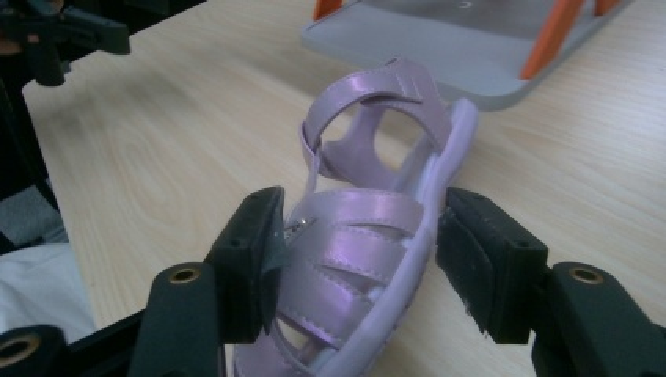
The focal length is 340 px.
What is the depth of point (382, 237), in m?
0.089
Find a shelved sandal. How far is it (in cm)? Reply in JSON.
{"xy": [362, 230], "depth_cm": 8.9}
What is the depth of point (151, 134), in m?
0.302
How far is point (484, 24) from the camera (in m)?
0.297
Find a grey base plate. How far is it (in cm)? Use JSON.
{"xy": [468, 36], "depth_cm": 28.8}
